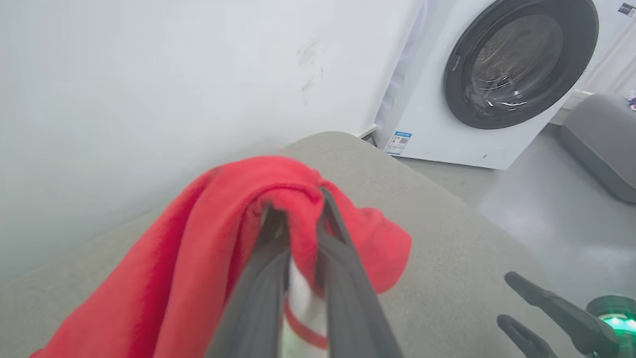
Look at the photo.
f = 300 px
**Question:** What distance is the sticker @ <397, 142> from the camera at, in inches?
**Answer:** 41.9 inches

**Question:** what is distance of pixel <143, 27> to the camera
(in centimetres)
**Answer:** 37.8 centimetres

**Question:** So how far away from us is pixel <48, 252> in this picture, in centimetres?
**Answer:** 45.3 centimetres

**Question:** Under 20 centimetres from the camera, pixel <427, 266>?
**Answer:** no

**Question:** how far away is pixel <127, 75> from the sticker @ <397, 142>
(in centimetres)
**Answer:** 85.8 centimetres

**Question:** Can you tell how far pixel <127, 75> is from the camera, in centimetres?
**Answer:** 39.8 centimetres

